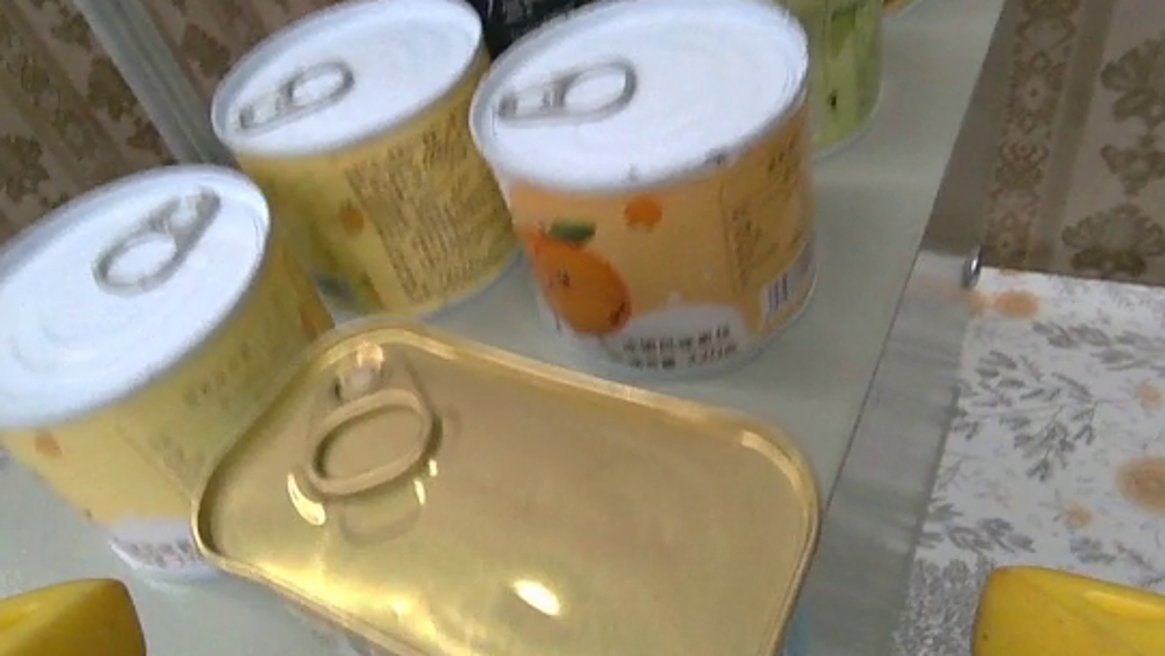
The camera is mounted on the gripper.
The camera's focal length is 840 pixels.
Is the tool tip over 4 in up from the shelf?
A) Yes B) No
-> B
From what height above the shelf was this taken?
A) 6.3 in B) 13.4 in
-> A
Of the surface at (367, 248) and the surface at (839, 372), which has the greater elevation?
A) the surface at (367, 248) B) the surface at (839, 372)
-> A
